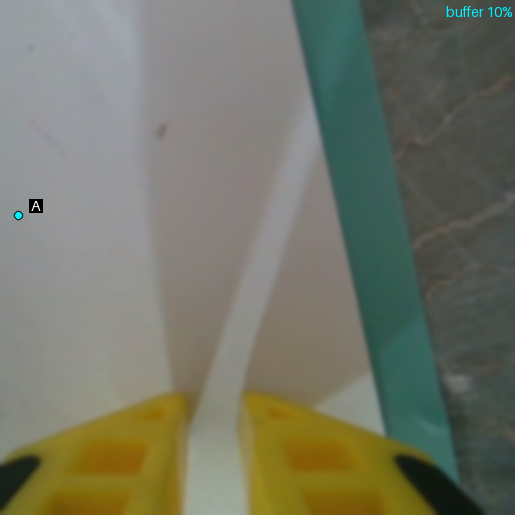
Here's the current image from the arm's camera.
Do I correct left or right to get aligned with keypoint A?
left

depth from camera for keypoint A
8.8 cm

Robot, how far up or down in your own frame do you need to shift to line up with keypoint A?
up 4.1 cm

